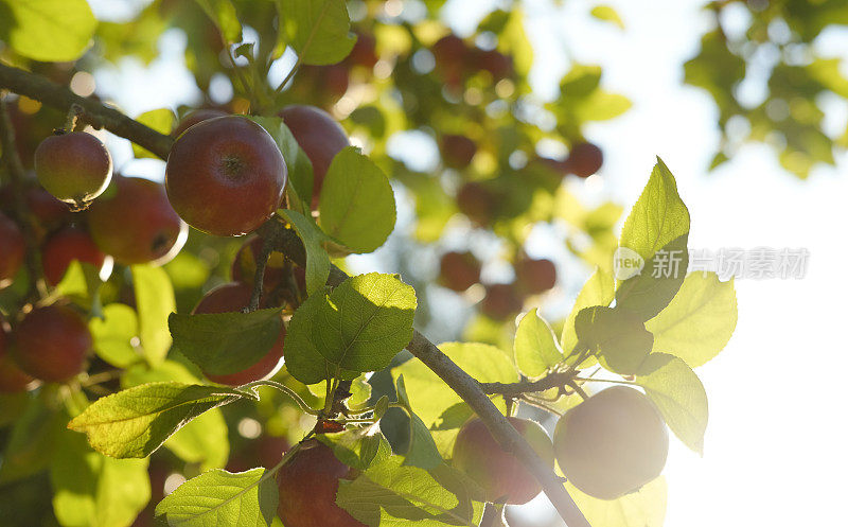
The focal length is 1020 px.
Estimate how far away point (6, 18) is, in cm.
72.7
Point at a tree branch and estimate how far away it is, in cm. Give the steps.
Position in the image: (530, 384)
Opposite edges: (483, 391), (579, 372)
Size in pixels = √((579 - 483)² + (391 - 372)²) = 98 px
True size ≈ 5.3 cm
Depth = focal length · true size / size in pixels = 1020 · 5.3 / 98 = 55.2 cm
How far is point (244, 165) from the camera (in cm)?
51.5
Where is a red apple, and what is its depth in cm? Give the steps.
Position in the image: (226, 176)
Opposite edges: (168, 196), (282, 156)
Size in pixels = √((282 - 168)² + (196 - 156)²) = 121 px
True size ≈ 6.1 cm
Depth = focal length · true size / size in pixels = 1020 · 6.1 / 121 = 51.4 cm
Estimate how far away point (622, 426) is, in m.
0.531
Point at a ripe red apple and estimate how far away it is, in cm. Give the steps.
Position in the image: (612, 442)
Opposite edges: (563, 470), (660, 416)
Size in pixels = √((660 - 563)² + (470 - 416)²) = 111 px
True size ≈ 5.8 cm
Depth = focal length · true size / size in pixels = 1020 · 5.8 / 111 = 53.3 cm
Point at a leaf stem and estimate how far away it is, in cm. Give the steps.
Position in the image: (286, 392)
Opposite edges: (253, 381), (320, 411)
Size in pixels = √((320 - 253)² + (411 - 381)²) = 73 px
True size ≈ 3.8 cm
Depth = focal length · true size / size in pixels = 1020 · 3.8 / 73 = 53.1 cm
